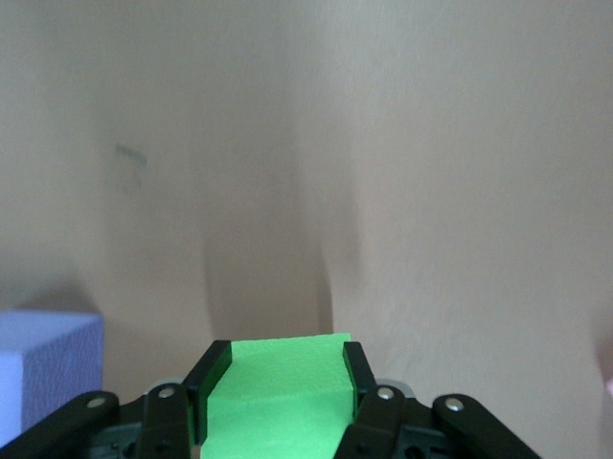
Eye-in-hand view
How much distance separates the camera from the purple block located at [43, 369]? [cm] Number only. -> 17.7
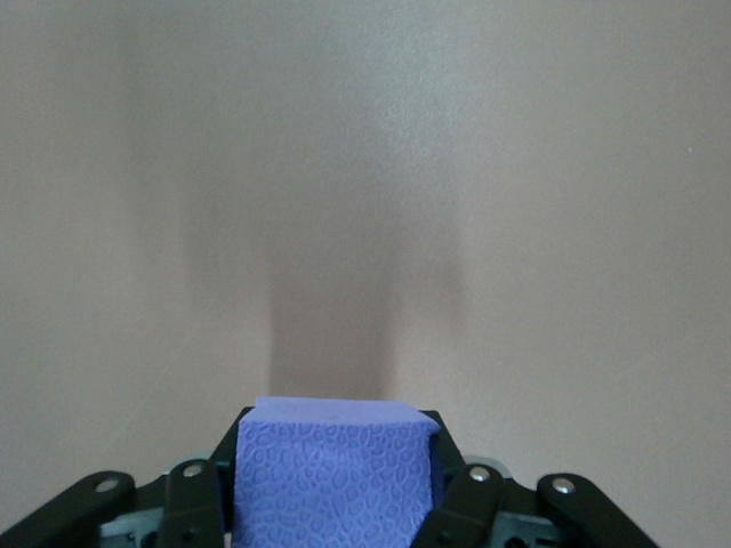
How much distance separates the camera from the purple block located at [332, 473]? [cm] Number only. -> 12.6
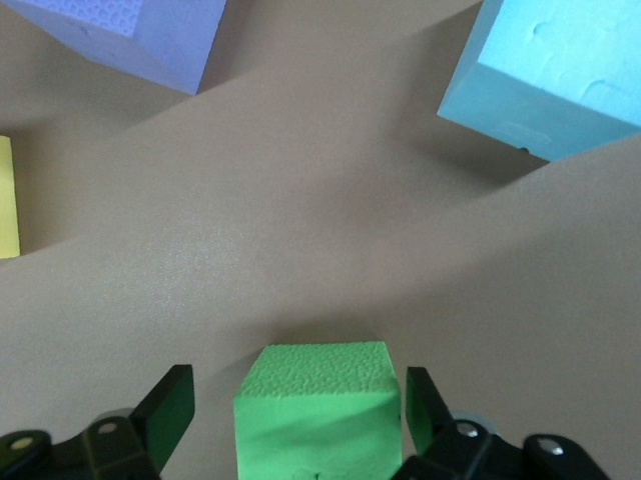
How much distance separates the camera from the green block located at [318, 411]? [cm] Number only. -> 13.7
